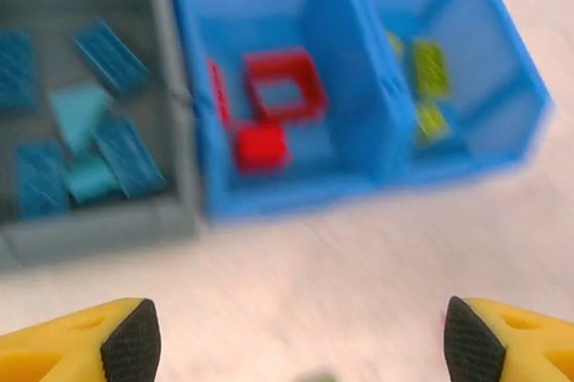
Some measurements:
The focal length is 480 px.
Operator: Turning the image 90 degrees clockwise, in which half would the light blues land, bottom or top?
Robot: Top
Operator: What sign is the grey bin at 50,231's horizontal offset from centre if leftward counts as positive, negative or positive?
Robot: Positive
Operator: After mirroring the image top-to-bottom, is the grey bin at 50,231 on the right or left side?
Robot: Left
